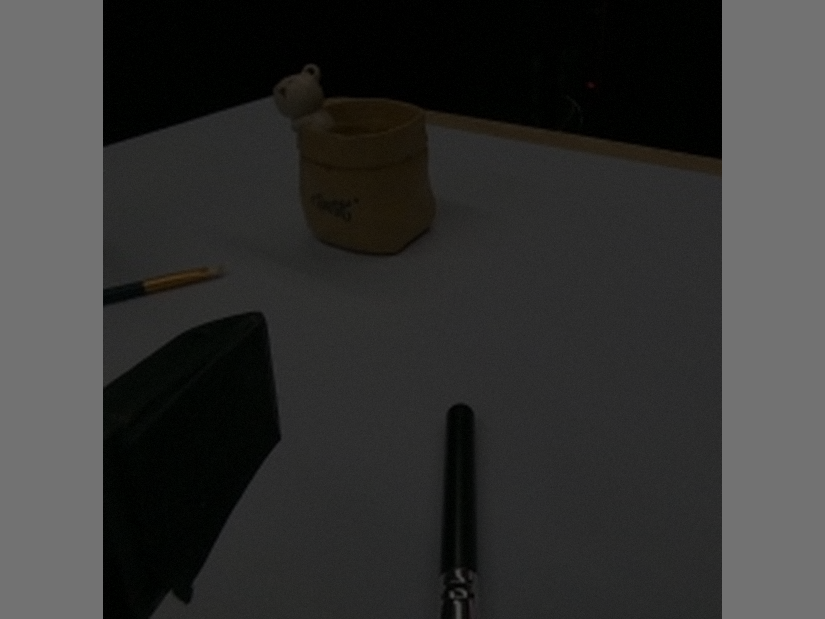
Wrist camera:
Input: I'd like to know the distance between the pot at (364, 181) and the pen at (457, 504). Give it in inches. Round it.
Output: 8
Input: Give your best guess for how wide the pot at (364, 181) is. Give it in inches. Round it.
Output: 3
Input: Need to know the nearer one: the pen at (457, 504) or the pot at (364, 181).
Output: pen
